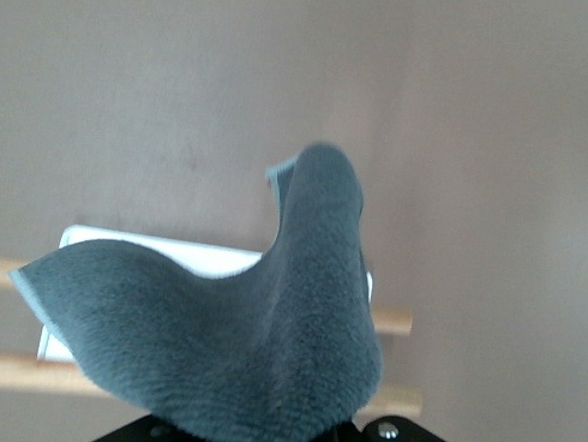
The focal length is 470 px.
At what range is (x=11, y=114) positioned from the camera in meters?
0.349

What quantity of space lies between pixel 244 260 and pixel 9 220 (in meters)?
0.173

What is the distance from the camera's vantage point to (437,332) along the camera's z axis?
38.7 centimetres

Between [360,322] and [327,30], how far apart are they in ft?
1.024

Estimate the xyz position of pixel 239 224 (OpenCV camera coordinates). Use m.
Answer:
(-0.042, 0.002, 0.368)

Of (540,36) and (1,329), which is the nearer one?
(1,329)

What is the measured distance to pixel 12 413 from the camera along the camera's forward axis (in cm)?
34.5

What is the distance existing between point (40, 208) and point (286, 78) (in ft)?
0.693

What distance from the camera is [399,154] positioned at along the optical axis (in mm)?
387

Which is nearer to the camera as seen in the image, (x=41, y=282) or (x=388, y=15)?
(x=41, y=282)

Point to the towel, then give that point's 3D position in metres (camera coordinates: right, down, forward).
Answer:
[241,356], at (-0.014, 0.037, 0.131)

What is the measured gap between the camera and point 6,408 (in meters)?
0.344

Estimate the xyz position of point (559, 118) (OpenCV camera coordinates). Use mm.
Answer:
(242, -94, 407)

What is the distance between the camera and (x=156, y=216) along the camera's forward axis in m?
0.360

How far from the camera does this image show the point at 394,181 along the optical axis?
15.18 inches

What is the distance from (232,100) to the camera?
1.214 ft

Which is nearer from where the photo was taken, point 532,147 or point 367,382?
point 367,382

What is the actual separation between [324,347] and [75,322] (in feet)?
0.228
